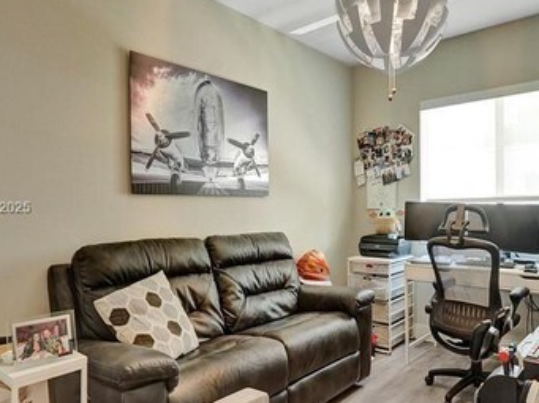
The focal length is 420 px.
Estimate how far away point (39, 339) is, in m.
1.616
